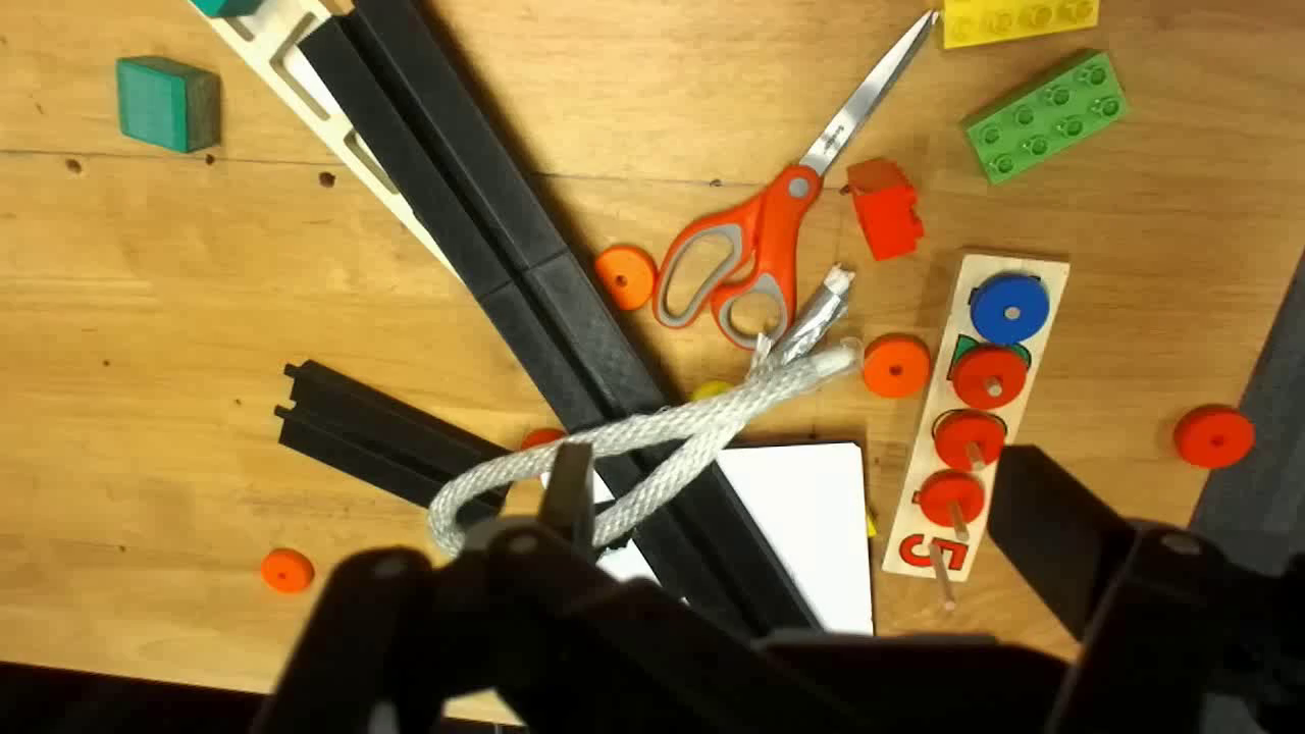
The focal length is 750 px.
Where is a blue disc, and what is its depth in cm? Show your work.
Location: (1007, 304)
Edge pixels: (994, 276), (1025, 338)
Span in pixels = √((1025 - 994)² + (338 - 276)²) = 69 px
True span ≈ 3.8 cm
Distance = focal length · true span / span in pixels = 750 · 3.8 / 69 = 41.3 cm
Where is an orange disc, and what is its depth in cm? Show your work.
Location: (627, 268)
Edge pixels: (612, 247), (646, 302)
Span in pixels = √((646 - 612)² + (302 - 247)²) = 65 px
True span ≈ 3.6 cm
Distance = focal length · true span / span in pixels = 750 · 3.6 / 65 = 41.5 cm
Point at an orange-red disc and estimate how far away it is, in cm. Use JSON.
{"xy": [1216, 431], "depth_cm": 41.3}
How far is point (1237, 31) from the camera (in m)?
0.337
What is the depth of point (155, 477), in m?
0.553
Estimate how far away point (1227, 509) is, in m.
1.413
